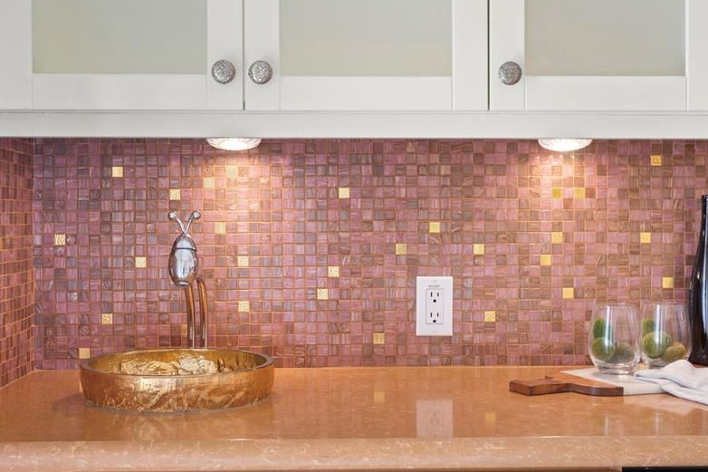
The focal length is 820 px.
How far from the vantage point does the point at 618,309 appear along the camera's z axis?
1.51 m

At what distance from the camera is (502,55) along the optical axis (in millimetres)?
1432

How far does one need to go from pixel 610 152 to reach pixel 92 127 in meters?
1.06

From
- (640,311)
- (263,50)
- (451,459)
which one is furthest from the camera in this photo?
(640,311)

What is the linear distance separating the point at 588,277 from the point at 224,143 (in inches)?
32.2

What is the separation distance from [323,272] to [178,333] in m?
0.33

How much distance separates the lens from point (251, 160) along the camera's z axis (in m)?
1.74

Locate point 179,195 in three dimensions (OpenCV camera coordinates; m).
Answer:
(-0.37, -0.09, 1.74)

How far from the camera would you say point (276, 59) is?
1426mm

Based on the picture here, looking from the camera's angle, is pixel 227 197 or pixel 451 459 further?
pixel 227 197

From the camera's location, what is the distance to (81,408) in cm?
139

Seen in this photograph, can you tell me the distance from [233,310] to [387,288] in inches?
13.1

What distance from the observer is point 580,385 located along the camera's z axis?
1.49 metres

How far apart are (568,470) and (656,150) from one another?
85 centimetres

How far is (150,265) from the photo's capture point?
1751mm

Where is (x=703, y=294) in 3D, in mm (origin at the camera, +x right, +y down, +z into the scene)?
(721, 121, 1691)

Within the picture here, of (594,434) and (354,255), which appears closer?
(594,434)

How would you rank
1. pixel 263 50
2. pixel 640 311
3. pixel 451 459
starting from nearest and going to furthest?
pixel 451 459, pixel 263 50, pixel 640 311

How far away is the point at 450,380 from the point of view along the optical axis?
63.2 inches

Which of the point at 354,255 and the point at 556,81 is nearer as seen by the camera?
the point at 556,81

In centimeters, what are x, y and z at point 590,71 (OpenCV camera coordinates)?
(42, -29, 145)

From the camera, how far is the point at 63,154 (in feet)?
5.72

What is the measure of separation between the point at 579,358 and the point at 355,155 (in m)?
0.65
